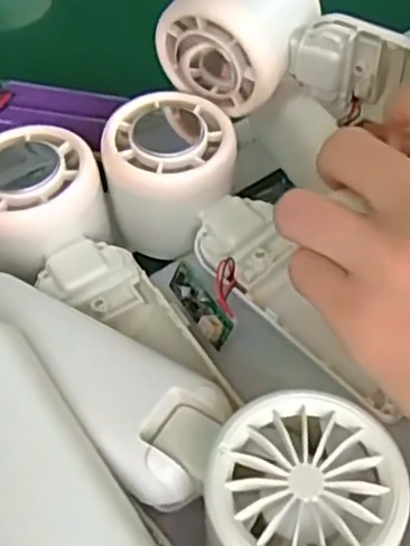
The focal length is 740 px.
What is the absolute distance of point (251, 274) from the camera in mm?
300

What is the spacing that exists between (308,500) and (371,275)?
0.203 ft

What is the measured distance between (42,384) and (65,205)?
0.091 metres

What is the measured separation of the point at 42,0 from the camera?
0.546m

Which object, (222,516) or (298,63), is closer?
(222,516)

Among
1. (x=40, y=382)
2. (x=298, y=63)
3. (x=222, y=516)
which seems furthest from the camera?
(x=298, y=63)

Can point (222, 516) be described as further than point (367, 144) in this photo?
No

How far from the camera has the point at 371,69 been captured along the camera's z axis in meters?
0.297

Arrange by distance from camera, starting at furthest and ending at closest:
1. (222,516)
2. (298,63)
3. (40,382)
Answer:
1. (298,63)
2. (40,382)
3. (222,516)

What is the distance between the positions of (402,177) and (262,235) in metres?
0.099

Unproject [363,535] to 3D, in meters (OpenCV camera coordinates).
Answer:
(0.041, 0.066, 0.194)

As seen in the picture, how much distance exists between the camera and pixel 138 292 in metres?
0.295

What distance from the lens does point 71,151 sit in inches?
12.10

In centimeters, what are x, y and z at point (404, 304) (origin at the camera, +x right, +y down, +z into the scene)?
(5.3, 0.8, 19.4)

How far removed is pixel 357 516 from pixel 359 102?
0.182 metres

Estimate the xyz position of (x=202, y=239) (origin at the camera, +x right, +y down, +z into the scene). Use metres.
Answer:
(-0.001, -0.014, 0.303)

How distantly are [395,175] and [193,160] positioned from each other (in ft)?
0.348

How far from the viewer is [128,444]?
0.740ft

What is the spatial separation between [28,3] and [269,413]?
0.442 meters

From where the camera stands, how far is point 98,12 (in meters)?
0.551

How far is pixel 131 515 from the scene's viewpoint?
0.209 meters

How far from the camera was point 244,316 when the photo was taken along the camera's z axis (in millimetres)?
295
